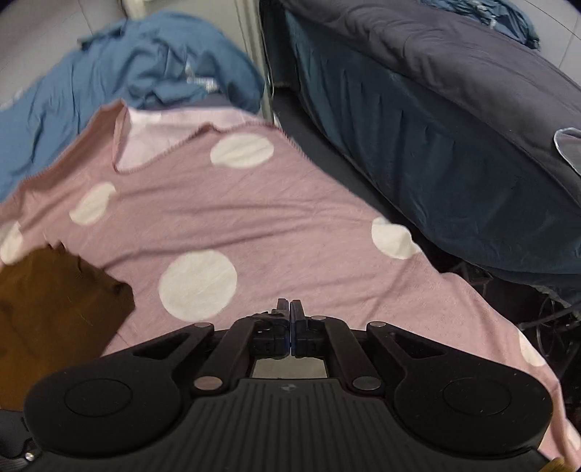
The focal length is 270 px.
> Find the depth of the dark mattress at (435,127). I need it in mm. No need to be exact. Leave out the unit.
542
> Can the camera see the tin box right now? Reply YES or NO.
NO.
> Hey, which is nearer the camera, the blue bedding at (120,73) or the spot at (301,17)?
blue bedding at (120,73)
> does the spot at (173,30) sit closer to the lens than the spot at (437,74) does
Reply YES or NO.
YES.
